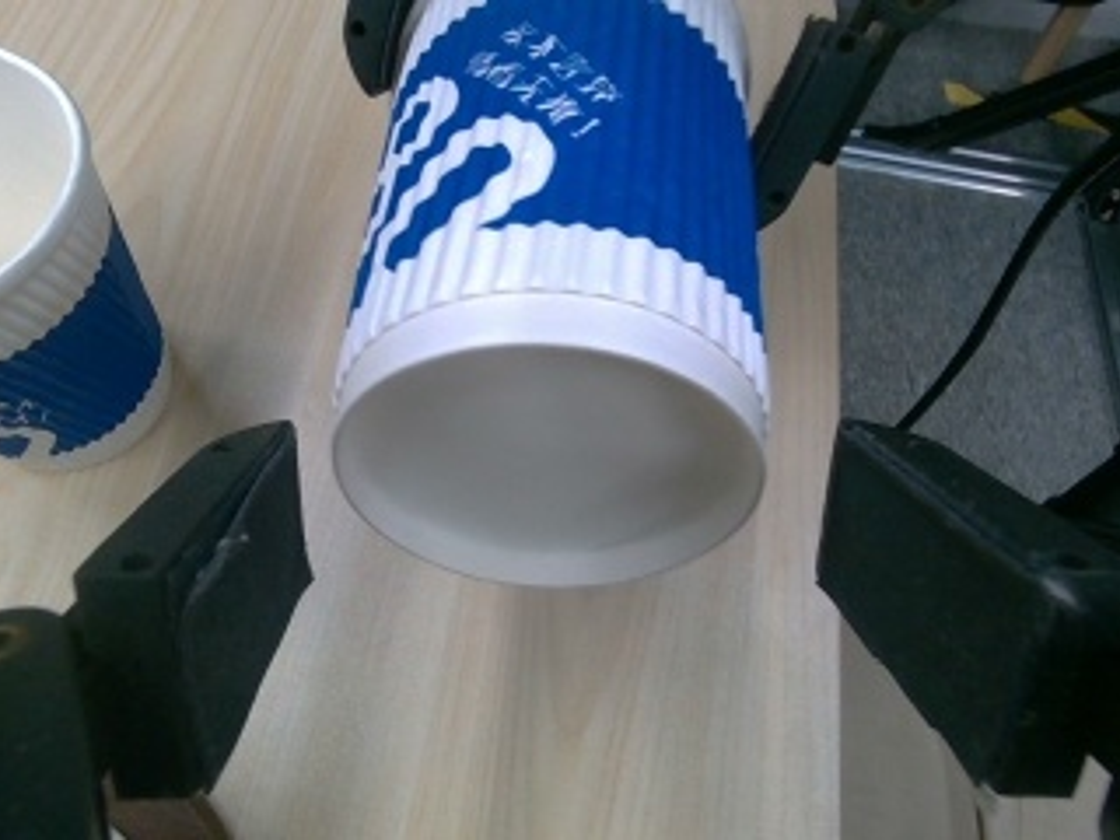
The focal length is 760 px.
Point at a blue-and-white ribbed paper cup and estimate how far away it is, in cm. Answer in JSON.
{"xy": [554, 376], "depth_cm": 8.6}
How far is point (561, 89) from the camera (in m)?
0.103
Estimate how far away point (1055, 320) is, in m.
1.056
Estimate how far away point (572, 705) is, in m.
0.200
